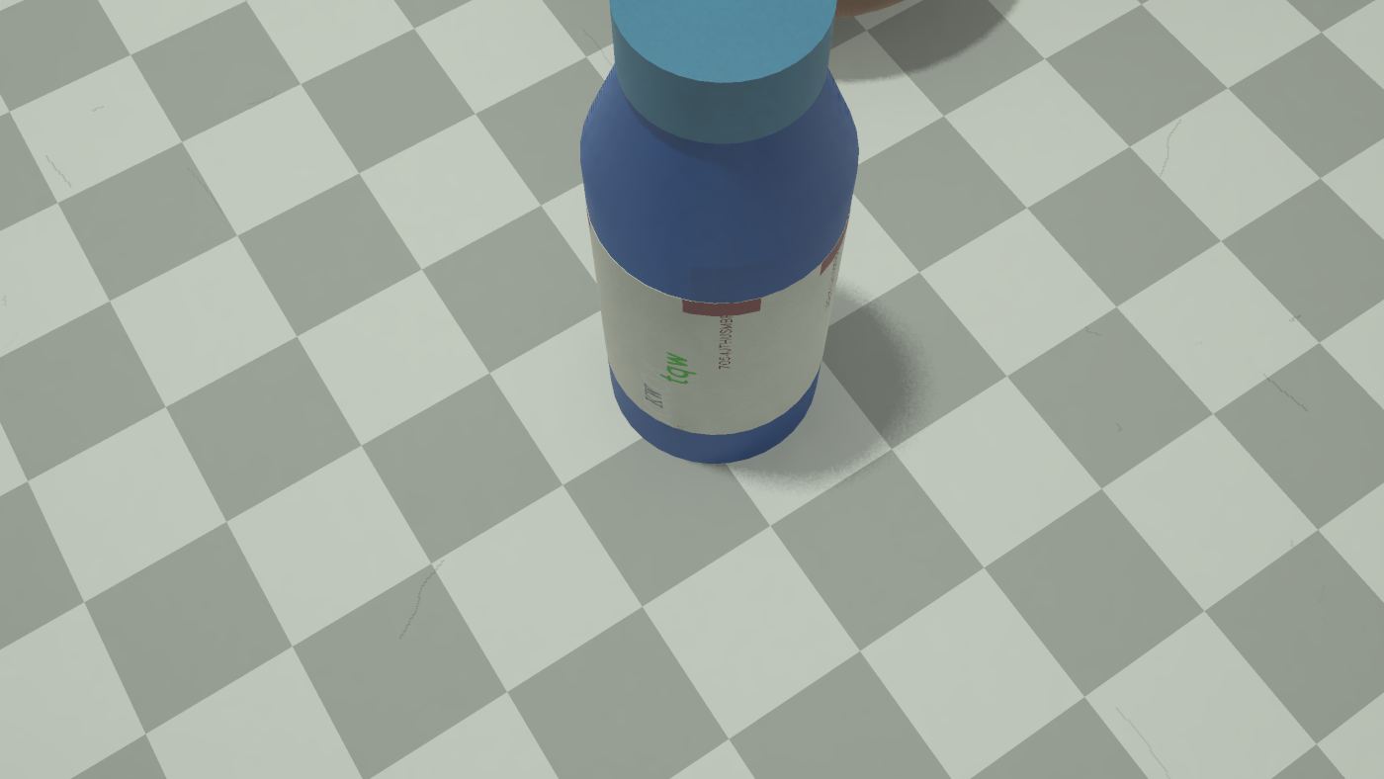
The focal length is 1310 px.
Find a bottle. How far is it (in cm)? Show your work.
Position in the image: (718, 216)
Edge pixels: (589, 231), (845, 231)
Apparent span = 845 - 589 = 256 px
True span ~ 4.0 cm
Depth = focal length * true span / apparent span = 1310 * 4.0 / 256 = 20.5 cm
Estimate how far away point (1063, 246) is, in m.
0.29
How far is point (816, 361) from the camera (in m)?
0.25
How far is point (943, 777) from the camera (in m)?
0.24
